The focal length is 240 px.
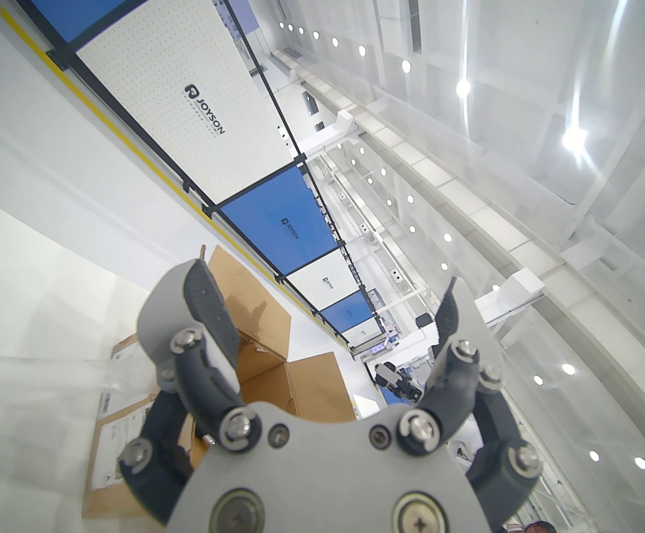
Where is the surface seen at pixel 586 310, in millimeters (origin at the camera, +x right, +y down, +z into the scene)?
(4608, 795, 3987)

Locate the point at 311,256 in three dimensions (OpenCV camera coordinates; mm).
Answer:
(-249, -145, 3523)

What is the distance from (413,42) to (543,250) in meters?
5.36

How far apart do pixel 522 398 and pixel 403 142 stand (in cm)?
785.5

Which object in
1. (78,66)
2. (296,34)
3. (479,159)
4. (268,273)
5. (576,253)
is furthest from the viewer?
(296,34)

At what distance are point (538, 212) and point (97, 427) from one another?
6568 millimetres

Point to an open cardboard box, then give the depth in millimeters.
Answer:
[262,349], 515 millimeters

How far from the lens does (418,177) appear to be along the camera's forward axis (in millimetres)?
6831

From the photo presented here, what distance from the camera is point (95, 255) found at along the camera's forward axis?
107.6cm

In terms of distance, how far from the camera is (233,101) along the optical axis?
1.88 metres

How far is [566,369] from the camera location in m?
4.96

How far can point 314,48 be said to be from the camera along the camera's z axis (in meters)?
8.01

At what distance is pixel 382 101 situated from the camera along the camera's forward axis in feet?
22.89

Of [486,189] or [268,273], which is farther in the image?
[486,189]

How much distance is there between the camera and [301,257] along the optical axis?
345.2 cm

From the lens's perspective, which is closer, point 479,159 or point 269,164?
point 269,164

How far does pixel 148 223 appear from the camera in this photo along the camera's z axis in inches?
60.58

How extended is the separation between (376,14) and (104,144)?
22.877ft
